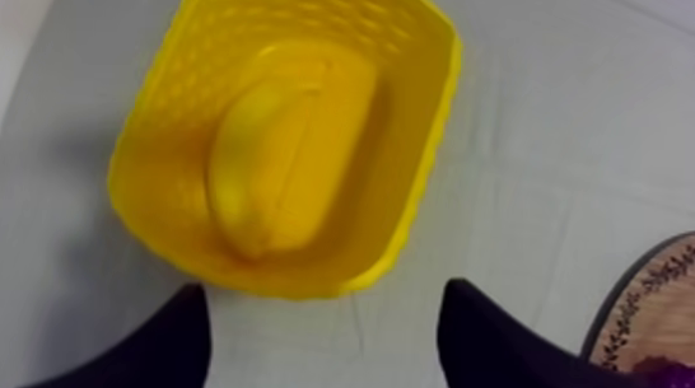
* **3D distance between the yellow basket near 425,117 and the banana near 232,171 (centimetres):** 16.6
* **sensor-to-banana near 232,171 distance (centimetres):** 39.2
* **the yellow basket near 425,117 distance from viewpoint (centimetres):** 31.3
